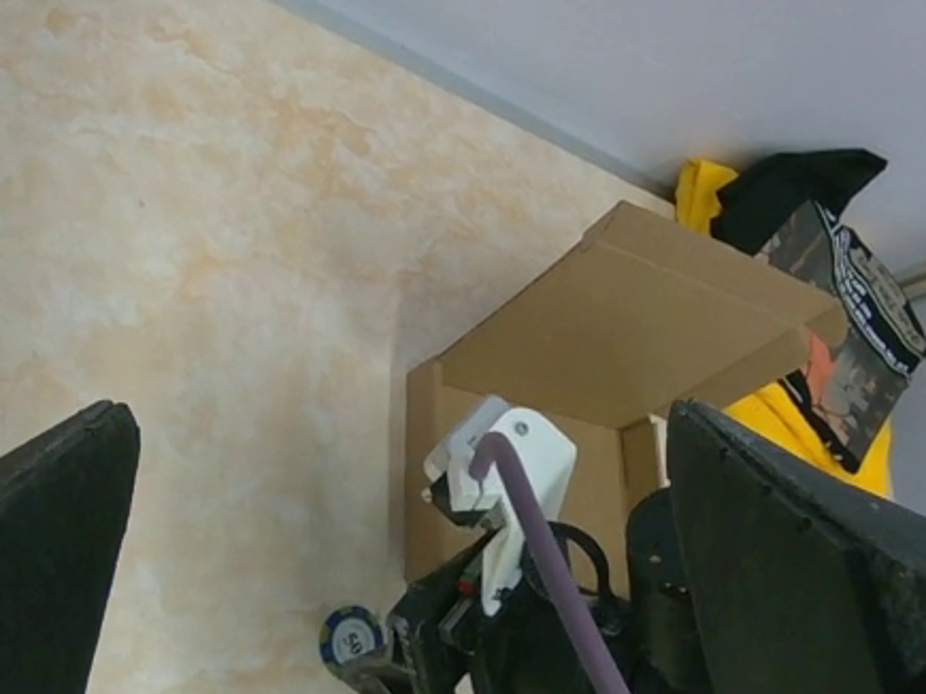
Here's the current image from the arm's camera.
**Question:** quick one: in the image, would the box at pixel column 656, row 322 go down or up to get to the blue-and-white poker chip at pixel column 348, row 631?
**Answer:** down

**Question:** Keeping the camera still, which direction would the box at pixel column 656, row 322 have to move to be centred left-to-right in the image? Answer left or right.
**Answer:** left

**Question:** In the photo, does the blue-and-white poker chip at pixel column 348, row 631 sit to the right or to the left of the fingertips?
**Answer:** left

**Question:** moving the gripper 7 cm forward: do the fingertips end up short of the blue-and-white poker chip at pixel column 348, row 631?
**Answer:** Yes.

